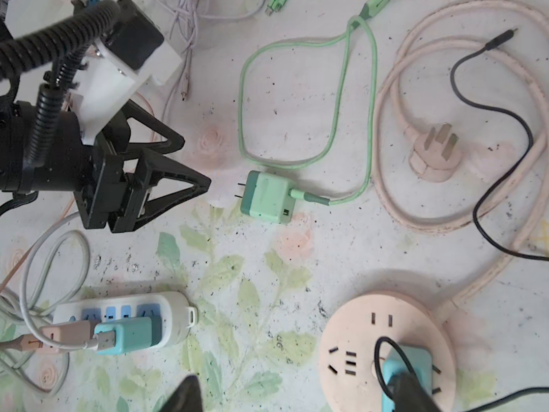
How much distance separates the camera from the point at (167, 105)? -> 43.9 cm
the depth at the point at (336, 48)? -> 33.5 cm
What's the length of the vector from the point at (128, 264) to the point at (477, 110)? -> 40.6 cm
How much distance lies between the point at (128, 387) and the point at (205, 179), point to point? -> 25.6 cm
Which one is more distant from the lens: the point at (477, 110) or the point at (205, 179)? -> the point at (205, 179)
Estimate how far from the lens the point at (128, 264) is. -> 43.4 cm
